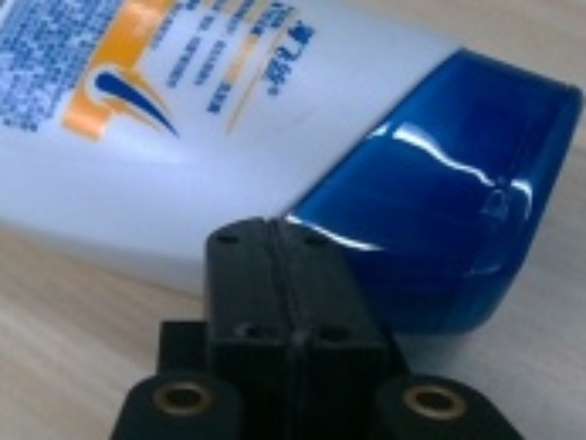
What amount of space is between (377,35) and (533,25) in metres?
0.058

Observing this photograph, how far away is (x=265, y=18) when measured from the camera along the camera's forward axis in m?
0.117

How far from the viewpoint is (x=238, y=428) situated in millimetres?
67

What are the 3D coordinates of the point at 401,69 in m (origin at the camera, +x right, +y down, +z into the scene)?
(0.016, -0.023, 0.114)

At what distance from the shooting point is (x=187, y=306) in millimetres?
132

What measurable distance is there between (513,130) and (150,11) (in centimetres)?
5.8

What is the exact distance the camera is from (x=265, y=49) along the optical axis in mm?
114

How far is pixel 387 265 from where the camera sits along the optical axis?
104mm

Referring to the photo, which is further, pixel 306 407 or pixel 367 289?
pixel 367 289

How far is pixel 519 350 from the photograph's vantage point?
0.429 ft

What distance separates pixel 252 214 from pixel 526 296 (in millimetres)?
55

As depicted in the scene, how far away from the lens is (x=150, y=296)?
13.3 centimetres

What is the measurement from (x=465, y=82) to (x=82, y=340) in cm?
7.7

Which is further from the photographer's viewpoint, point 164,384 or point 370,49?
point 370,49

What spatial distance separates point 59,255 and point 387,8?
0.088 metres

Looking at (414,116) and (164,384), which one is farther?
(414,116)

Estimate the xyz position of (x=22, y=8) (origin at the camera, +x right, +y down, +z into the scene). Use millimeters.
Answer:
(-45, -35, 117)

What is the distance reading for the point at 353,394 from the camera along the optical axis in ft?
0.247

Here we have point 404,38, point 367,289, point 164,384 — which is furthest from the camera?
point 404,38

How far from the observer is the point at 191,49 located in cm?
11.4

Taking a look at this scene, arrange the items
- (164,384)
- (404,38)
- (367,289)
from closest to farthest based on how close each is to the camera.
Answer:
(164,384), (367,289), (404,38)

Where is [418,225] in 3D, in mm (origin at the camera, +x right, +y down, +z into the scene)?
(18, 1, 110)

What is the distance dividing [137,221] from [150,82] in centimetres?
2.2
